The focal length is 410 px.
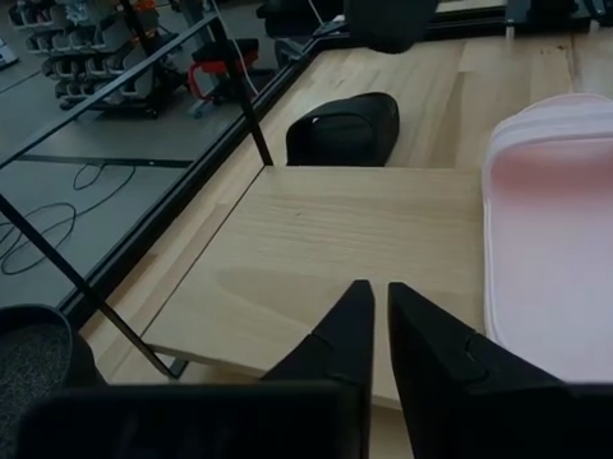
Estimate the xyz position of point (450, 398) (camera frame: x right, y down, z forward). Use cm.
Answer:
(2.2, 2.6, 6.1)

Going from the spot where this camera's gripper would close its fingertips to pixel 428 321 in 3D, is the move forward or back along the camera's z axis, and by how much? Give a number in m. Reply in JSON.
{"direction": "back", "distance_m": 0.030}

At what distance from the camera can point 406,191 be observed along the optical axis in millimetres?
324

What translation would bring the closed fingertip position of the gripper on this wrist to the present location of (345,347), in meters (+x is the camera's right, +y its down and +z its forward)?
(-0.013, 0.000, -0.039)

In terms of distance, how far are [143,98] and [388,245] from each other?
10.805ft

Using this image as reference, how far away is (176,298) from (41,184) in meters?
3.023

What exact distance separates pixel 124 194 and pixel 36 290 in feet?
2.249

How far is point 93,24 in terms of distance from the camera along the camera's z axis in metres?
2.901

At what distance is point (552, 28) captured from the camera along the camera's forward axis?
1.849ft

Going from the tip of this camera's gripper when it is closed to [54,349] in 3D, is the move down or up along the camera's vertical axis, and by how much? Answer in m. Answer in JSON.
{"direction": "down", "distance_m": 0.043}

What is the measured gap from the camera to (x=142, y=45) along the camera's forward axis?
10.410 feet

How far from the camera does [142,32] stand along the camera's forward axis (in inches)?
122.71

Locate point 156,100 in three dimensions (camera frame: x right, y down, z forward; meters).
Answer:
(-1.127, -0.983, 3.246)

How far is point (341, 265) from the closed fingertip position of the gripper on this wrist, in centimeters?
17.5

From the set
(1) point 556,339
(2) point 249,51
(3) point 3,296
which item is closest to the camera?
(1) point 556,339

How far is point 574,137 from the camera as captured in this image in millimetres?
229

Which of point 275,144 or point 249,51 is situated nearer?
point 275,144

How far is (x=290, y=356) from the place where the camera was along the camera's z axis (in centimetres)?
6.8

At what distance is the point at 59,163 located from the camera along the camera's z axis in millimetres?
3004

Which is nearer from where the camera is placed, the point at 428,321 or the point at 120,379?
the point at 428,321

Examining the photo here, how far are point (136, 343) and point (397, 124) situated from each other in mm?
335

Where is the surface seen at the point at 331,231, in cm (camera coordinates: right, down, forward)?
(1.9, 0.1, 31.2)

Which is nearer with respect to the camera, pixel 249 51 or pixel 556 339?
pixel 556 339

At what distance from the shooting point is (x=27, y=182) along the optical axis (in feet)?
9.520

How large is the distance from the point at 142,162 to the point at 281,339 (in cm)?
268.5

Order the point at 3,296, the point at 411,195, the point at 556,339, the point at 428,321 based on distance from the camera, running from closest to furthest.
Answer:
the point at 428,321 < the point at 556,339 < the point at 411,195 < the point at 3,296

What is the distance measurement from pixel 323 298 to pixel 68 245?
2.291 meters
